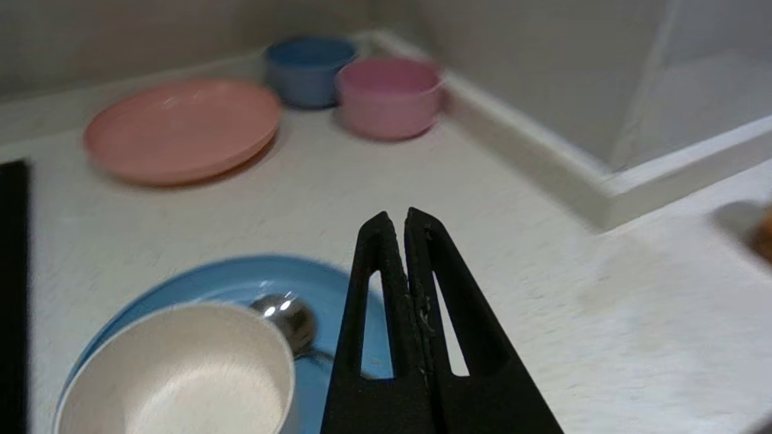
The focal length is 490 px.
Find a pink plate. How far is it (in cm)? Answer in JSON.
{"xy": [184, 130], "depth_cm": 56.2}
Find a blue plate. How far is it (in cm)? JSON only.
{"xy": [226, 279], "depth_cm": 36.8}
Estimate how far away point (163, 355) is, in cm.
29.7
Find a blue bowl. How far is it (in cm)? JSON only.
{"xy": [306, 69], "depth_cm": 58.5}
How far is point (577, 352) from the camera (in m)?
0.35
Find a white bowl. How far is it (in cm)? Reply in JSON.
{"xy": [177, 407], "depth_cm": 29.6}
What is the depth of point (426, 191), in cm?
50.2
